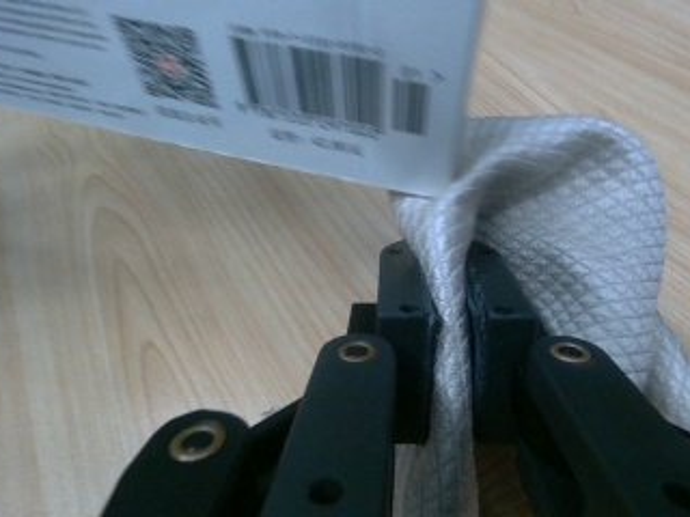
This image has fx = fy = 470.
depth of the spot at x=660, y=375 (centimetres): 10
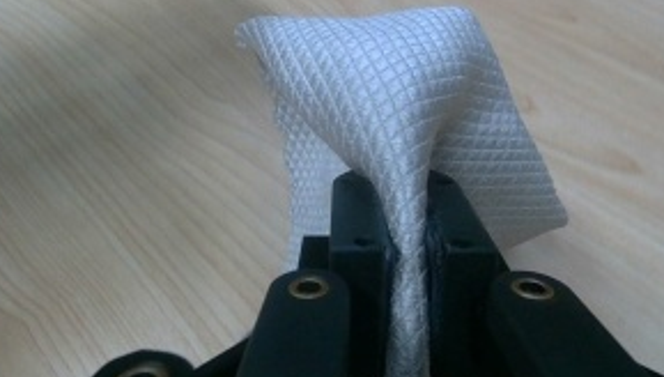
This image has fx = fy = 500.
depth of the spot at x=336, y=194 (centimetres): 9
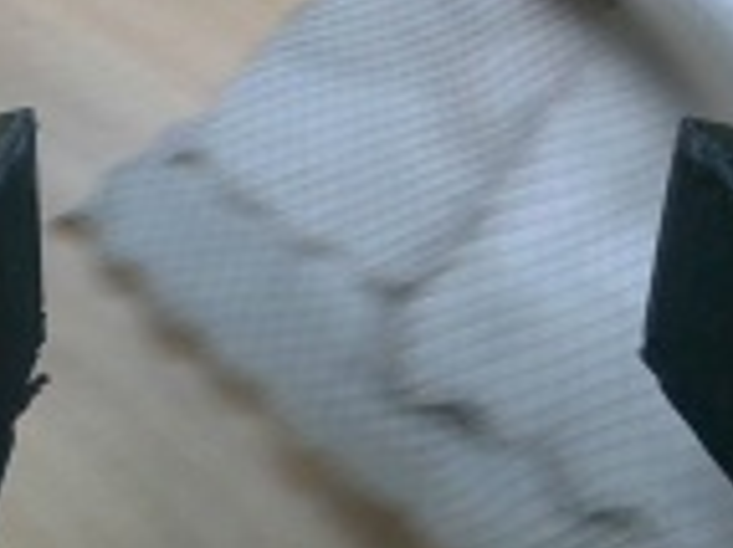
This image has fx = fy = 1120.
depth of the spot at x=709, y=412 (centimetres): 9
